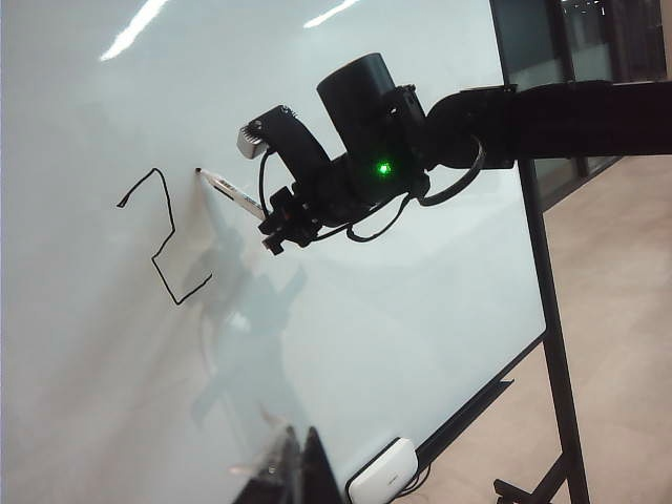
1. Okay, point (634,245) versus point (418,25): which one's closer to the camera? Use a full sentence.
Point (634,245) and point (418,25) differ in depth, and the closer of them is point (418,25).
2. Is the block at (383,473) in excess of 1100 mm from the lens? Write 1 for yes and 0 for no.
0
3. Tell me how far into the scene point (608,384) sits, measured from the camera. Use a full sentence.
From the lens, point (608,384) is about 1842 mm away.
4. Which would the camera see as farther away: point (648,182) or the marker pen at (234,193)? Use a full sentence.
Of point (648,182) and the marker pen at (234,193), the one farther from the camera is point (648,182).
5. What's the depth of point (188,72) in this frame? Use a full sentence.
As far as I can tell, point (188,72) is 530 mm from the camera.
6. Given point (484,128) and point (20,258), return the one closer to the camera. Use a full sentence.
Of point (484,128) and point (20,258), the lower depth value goes to point (484,128).
